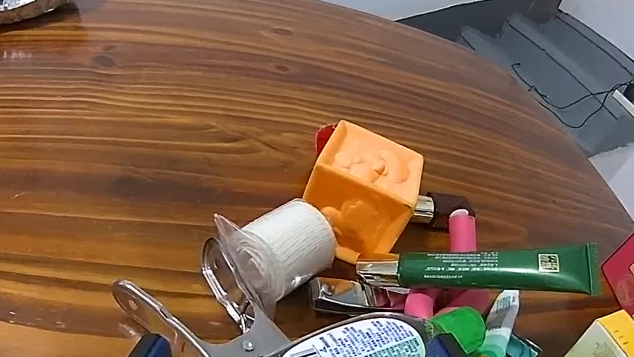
With the gripper at the image centre, which of its sides is more likely to bump the green tube, left or right?
Right
Would shifting the metal clip to the left, in the camera's view, reduce its clearance from the orange cube near [367, 181]?
No
Suppose the green tube gets nudged to the right in the picture; would it end up more centred?
No
Reading the photo as a north-up map, which of the orange cube near [367, 181] or the metal clip would you reach first when walking in from its southern edge?
The metal clip
Should I tell a person facing the camera to turn to their left from the metal clip to find the orange cube near [367, 181]?
Yes
